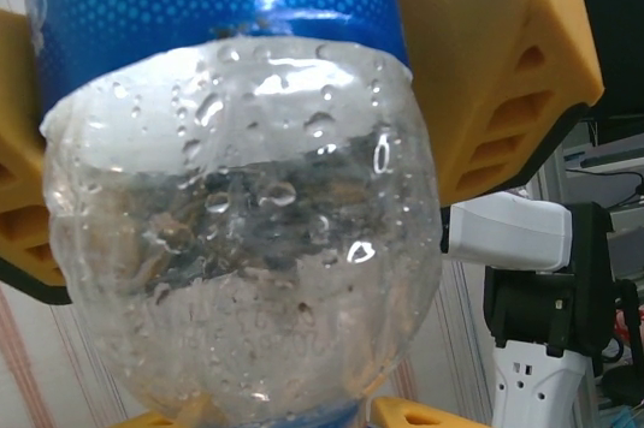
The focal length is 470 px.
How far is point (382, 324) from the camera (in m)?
0.07
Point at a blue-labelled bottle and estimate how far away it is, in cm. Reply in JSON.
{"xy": [241, 177], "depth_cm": 5.7}
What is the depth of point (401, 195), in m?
0.07
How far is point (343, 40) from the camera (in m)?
0.06
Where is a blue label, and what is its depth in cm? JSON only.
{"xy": [102, 16], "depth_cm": 5.7}
